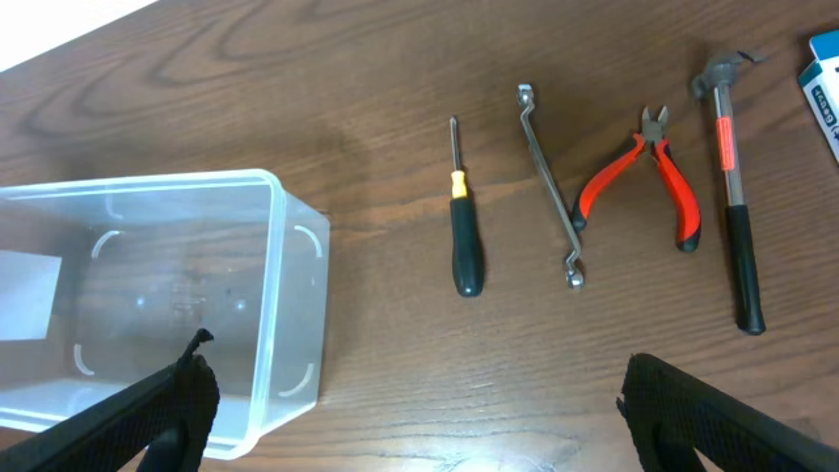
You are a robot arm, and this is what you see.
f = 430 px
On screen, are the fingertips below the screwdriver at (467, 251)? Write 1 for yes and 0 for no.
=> 1
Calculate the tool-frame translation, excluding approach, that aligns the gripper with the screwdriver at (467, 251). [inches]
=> right 1.5 in; down 2.9 in
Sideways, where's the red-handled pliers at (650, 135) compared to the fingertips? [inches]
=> right 6.6 in
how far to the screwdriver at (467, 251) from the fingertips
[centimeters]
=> around 22.9 cm
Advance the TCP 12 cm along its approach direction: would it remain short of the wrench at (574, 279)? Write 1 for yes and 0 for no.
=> 1
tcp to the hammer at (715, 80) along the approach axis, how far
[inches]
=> around 8.8 in
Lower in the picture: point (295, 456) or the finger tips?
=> point (295, 456)
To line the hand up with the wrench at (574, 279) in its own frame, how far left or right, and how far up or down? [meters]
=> right 0.111 m; down 0.082 m
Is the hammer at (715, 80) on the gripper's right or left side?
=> right
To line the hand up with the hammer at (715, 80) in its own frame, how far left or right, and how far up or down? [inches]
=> right 7.7 in; up 1.9 in
